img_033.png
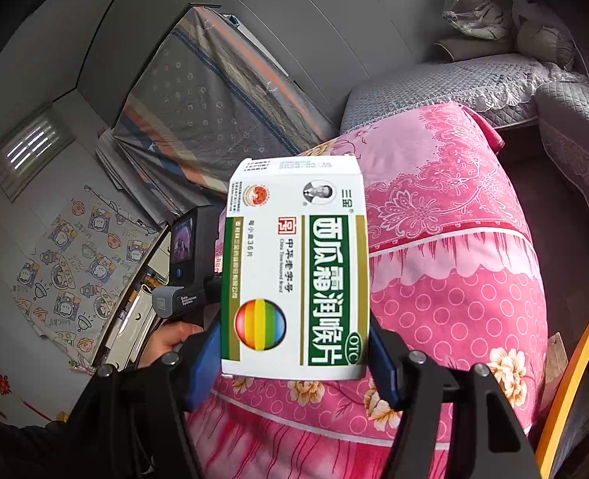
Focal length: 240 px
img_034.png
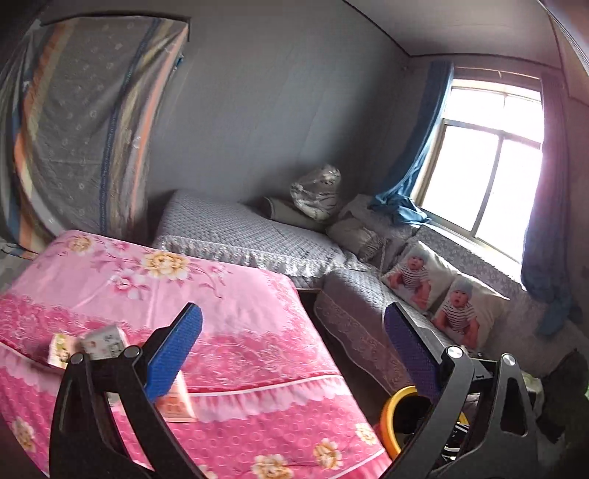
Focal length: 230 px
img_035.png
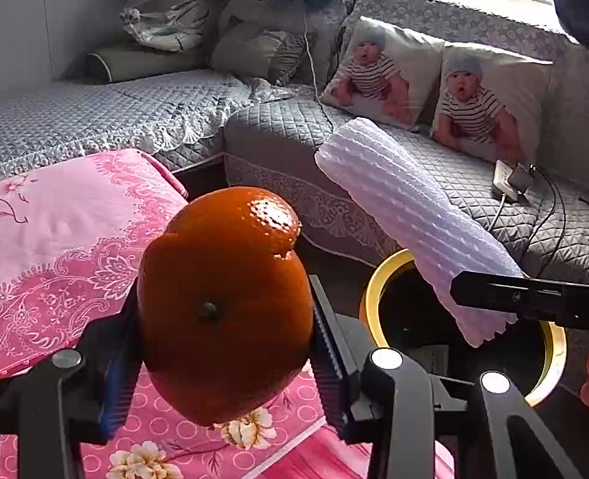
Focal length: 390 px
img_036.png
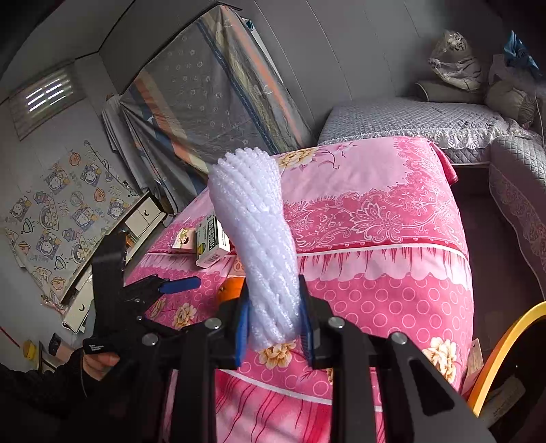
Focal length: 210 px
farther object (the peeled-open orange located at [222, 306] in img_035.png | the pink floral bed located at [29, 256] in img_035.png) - the pink floral bed
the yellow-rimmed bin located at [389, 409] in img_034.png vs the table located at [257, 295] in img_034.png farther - the table
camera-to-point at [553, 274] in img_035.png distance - 70 cm
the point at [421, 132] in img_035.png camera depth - 122 cm
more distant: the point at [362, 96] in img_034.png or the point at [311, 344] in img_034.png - the point at [362, 96] in img_034.png
